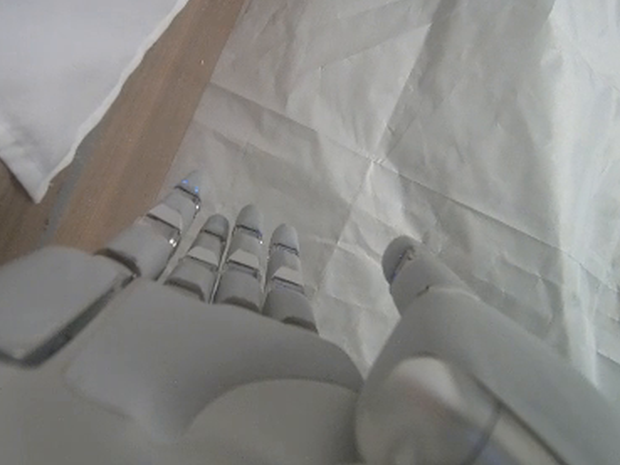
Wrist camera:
How far from the camera would you say pixel [5, 222] is in mm?
=> 175
How far from the camera would you say pixel [615, 7] is in mm?
=> 563
How far from the camera would you say pixel [605, 192] is in mm?
=> 580
How far from the camera would you say pixel [212, 79] is in mm?
=> 487
How far from the camera would you say pixel [577, 5] is in mm?
=> 531
